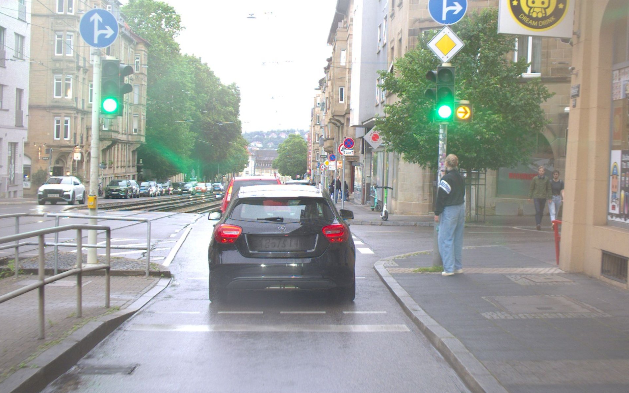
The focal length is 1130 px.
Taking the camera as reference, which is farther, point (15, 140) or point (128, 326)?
point (15, 140)

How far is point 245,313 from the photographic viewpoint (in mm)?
12649

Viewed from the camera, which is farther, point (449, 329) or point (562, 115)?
point (562, 115)

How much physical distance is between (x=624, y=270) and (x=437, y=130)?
2027cm

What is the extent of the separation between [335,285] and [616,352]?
4179 millimetres

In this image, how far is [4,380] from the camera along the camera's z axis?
25.2 feet

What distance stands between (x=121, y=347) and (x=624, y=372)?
14.2ft

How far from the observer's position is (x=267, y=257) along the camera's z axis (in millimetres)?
12870

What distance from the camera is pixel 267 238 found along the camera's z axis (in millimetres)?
12890

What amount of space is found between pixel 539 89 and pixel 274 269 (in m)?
24.8

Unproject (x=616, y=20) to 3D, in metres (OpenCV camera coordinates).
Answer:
(4.07, -2.36, 15.19)

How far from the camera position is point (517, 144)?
35.5 metres

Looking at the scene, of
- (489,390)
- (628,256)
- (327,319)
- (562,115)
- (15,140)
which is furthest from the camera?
(15,140)

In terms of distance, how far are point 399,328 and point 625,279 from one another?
4.51 m

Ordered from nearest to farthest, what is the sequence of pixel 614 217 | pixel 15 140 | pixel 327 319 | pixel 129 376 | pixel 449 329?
pixel 129 376 < pixel 449 329 < pixel 327 319 < pixel 614 217 < pixel 15 140

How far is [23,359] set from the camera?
8507 millimetres

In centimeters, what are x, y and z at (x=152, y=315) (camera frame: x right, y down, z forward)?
(-181, 132, 1265)

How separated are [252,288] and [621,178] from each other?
18.4 feet

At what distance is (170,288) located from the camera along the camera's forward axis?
15.4m

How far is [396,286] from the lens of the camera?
1592cm

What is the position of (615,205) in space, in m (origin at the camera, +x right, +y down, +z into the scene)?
(4.11, 0.12, 15.41)

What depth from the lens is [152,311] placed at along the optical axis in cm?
1283

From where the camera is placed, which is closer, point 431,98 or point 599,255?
point 599,255
